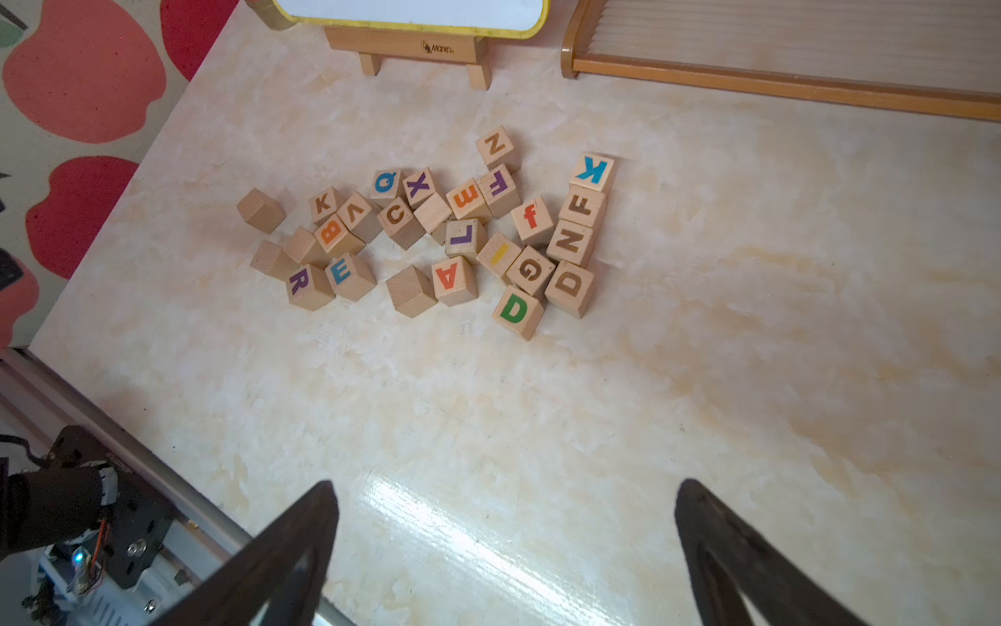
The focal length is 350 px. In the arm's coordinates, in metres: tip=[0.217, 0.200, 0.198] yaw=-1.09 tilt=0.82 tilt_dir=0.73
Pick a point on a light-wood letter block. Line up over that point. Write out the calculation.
Light-wood letter block: at (412, 292)
Going straight down, the gripper lands at: (564, 459)
Gap right in the image ≈ -0.122 m
Gap up in the image ≈ 0.126 m
Image right, in the arm's axes = (cos(yaw), sin(yaw)) = (cos(-1.09), sin(-1.09)) = (0.462, -0.887)
Image up, in the arm's axes = (-sin(yaw), cos(yaw)) = (0.887, 0.462)
Move = gap right × image right + gap up × image up = -0.122 × (0.462, -0.887) + 0.126 × (0.887, 0.462) = (0.055, 0.166) m
Goal = tip + move = (0.217, 0.200) + (0.055, 0.166) = (0.272, 0.366) m
Distance to move = √(0.055² + 0.166²) = 0.175 m
Lined up before the move (within 0.02 m)? 0.175 ≥ 0.02, so no
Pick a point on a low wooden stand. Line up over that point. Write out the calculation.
Low wooden stand: at (425, 46)
Going straight down, the gripper lands at: (564, 459)
Gap right in the image ≈ -0.115 m
Gap up in the image ≈ 0.360 m
Image right, in the arm's axes = (cos(yaw), sin(yaw)) = (cos(-1.09), sin(-1.09)) = (0.462, -0.887)
Image up, in the arm's axes = (-sin(yaw), cos(yaw)) = (0.887, 0.462)
Move = gap right × image right + gap up × image up = -0.115 × (0.462, -0.887) + 0.360 × (0.887, 0.462) = (0.266, 0.268) m
Goal = tip + move = (0.217, 0.200) + (0.266, 0.268) = (0.483, 0.468) m
Distance to move = √(0.266² + 0.268²) = 0.378 m
Lined up before the move (within 0.02 m)? 0.378 ≥ 0.02, so no
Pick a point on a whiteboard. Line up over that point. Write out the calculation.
Whiteboard: at (477, 22)
Going straight down, the gripper lands at: (564, 459)
Gap right in the image ≈ -0.053 m
Gap up in the image ≈ 0.344 m
Image right, in the arm's axes = (cos(yaw), sin(yaw)) = (cos(-1.09), sin(-1.09)) = (0.462, -0.887)
Image up, in the arm's axes = (-sin(yaw), cos(yaw)) = (0.887, 0.462)
Move = gap right × image right + gap up × image up = -0.053 × (0.462, -0.887) + 0.344 × (0.887, 0.462) = (0.281, 0.206) m
Goal = tip + move = (0.217, 0.200) + (0.281, 0.206) = (0.498, 0.406) m
Distance to move = √(0.281² + 0.206²) = 0.348 m
Lined up before the move (within 0.02 m)? 0.348 ≥ 0.02, so no
